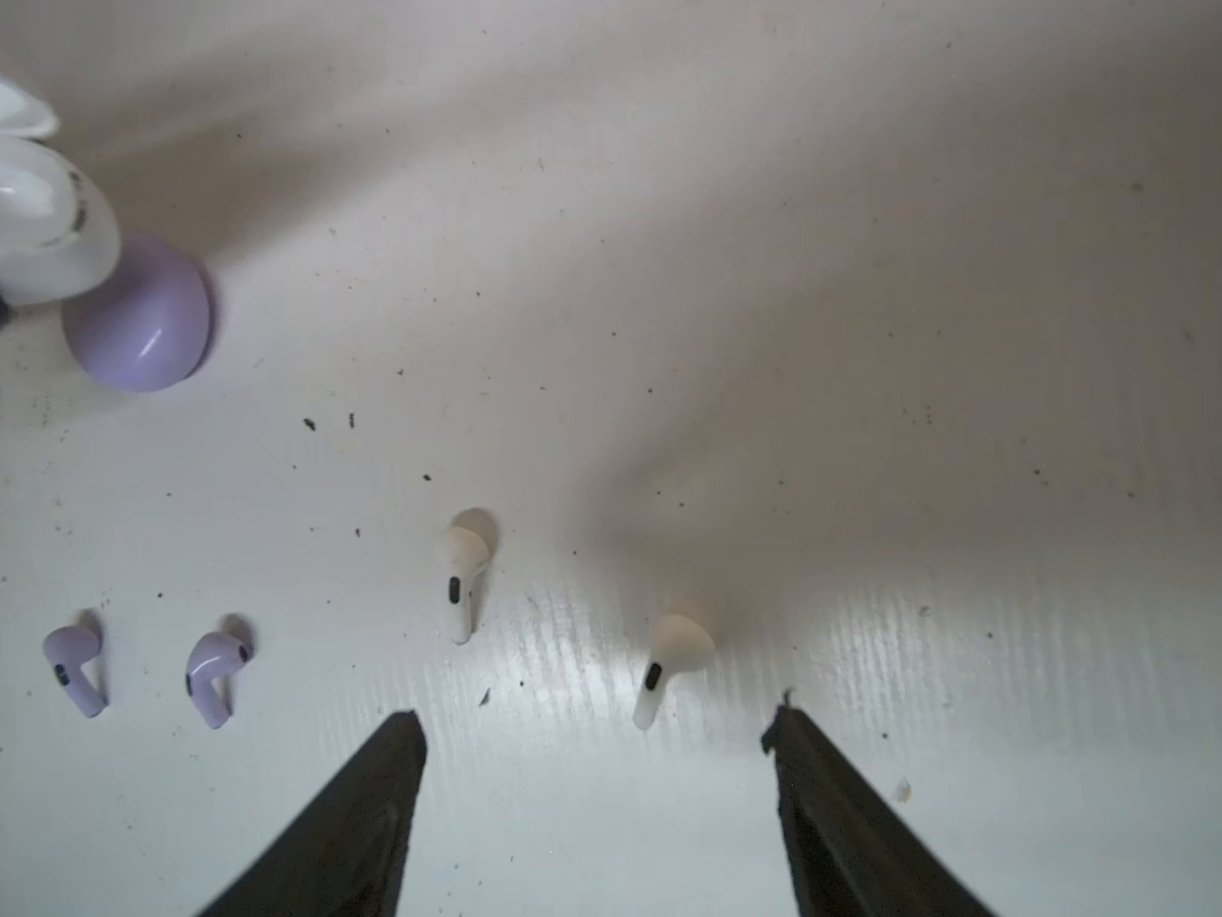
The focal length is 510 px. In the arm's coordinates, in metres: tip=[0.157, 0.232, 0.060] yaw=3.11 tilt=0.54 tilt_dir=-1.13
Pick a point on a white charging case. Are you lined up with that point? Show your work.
White charging case: at (46, 237)
Spot straight below the gripper: (639, 638)
Error right in the image ≈ -0.098 m
Error up in the image ≈ 0.087 m
Image right, in the arm's axes = (cos(yaw), sin(yaw)) = (cos(3.11), sin(3.11)) = (-1.000, 0.032)
Image up, in the arm's axes = (-sin(yaw), cos(yaw)) = (-0.032, -1.000)
Move = error right × image right + error up × image up = -0.098 × (-1.000, 0.032) + 0.087 × (-0.032, -1.000) = (0.095, -0.090) m
Target = tip + move = (0.157, 0.232) + (0.095, -0.090) = (0.252, 0.142) m
Distance to move = √(0.095² + (-0.090)²) = 0.131 m
Lined up (within 0.02 m)? 0.131 ≥ 0.02, so no
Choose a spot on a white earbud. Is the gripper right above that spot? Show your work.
White earbud: at (463, 549)
Spot straight below the gripper: (639, 638)
Error right in the image ≈ -0.048 m
Error up in the image ≈ 0.024 m
Image right, in the arm's axes = (cos(yaw), sin(yaw)) = (cos(3.11), sin(3.11)) = (-1.000, 0.032)
Image up, in the arm's axes = (-sin(yaw), cos(yaw)) = (-0.032, -1.000)
Move = error right × image right + error up × image up = -0.048 × (-1.000, 0.032) + 0.024 × (-0.032, -1.000) = (0.047, -0.026) m
Target = tip + move = (0.157, 0.232) + (0.047, -0.026) = (0.204, 0.206) m
Distance to move = √(0.047² + (-0.026)²) = 0.054 m
Lined up (within 0.02 m)? 0.054 ≥ 0.02, so no
